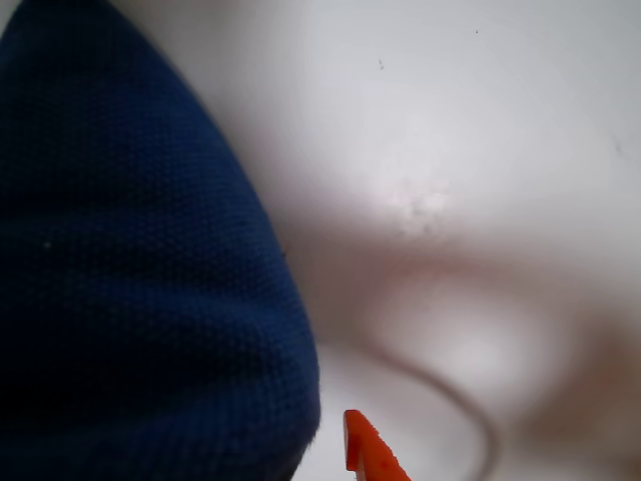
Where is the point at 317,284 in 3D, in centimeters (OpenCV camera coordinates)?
(0.0, 1.5, 13.3)

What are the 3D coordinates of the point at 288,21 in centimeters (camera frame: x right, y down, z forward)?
(-0.8, -6.3, 9.7)

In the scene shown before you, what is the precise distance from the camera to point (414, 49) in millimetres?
103

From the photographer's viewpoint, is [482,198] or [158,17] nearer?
[158,17]

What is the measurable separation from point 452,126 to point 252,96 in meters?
0.064

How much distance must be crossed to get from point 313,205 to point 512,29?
79mm

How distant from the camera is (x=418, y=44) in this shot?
0.337ft

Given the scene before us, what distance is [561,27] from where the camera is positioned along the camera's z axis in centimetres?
10.4

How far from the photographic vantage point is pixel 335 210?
0.122 metres

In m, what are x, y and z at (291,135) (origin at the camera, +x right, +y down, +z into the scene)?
(-0.008, -0.035, 0.110)

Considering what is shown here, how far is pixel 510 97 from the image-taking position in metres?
0.111

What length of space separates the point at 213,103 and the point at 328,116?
35mm

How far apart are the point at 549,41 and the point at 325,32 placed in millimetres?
69

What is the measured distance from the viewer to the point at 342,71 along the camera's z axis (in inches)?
4.10

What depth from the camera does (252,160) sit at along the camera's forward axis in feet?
0.369

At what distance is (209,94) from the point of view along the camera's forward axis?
10.3 cm

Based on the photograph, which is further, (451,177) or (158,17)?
(451,177)

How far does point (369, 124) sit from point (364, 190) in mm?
21

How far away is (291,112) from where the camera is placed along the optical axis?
10.8cm

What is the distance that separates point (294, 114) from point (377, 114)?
2.6 cm
